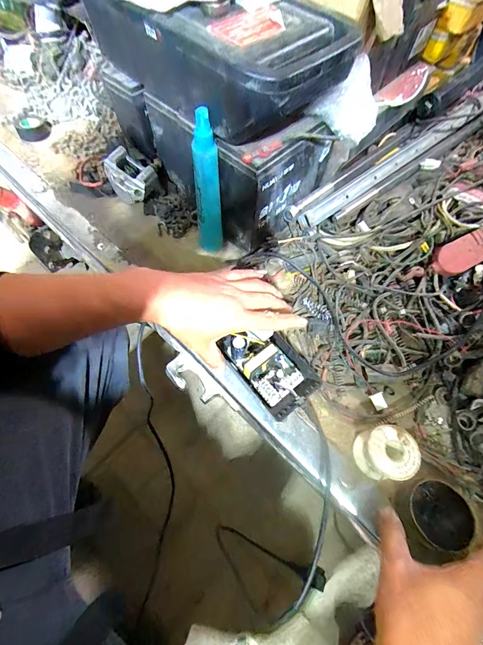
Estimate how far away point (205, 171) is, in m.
0.402
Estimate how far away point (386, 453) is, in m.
0.316
